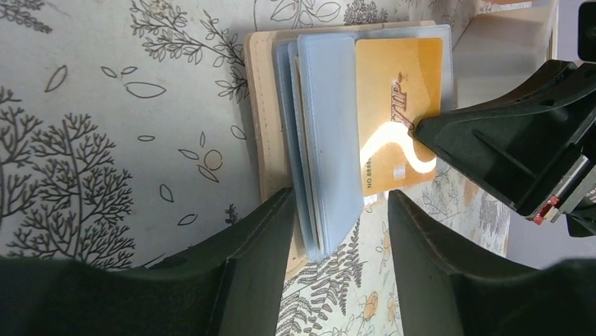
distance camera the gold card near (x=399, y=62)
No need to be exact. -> 0.19 metres
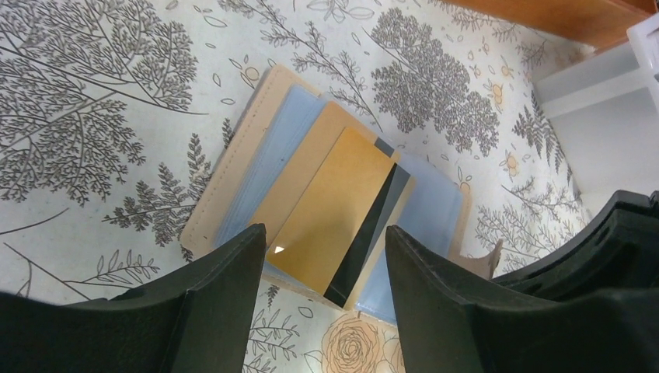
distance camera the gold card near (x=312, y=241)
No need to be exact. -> 0.17 metres
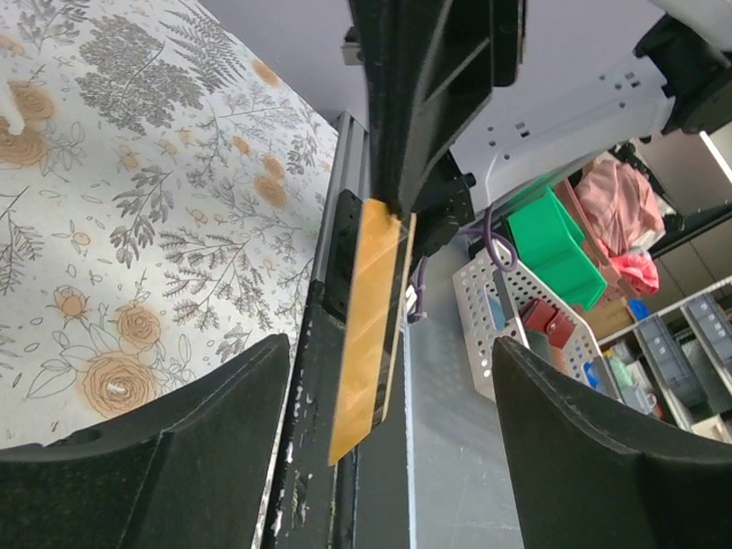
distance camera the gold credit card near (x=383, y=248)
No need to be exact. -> 0.17 metres
